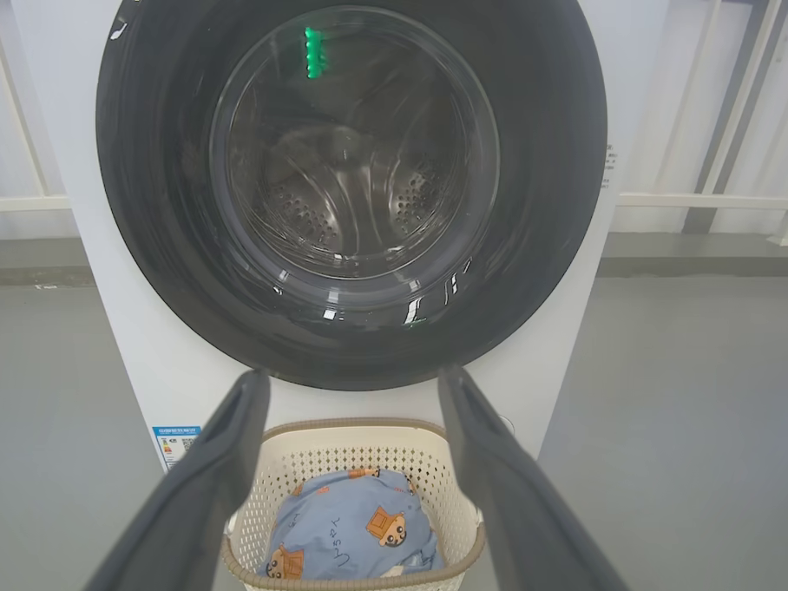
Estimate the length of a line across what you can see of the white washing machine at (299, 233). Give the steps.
Actual size ≈ 56.5 cm
Opposite edges: (81, 233), (606, 233)
Size in pixels = 606 - 81 = 525 px
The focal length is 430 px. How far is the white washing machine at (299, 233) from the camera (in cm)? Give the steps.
Depth = focal length * actual size / size in pixels = 430 * 56.5 / 525 = 46.3 cm
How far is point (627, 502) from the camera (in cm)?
61.7
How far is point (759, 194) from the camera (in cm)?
134.2
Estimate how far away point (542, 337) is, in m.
0.55
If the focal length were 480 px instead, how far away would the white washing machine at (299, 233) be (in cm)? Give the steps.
Depth = focal length * actual size / size in pixels = 480 * 56.5 / 525 = 51.7 cm
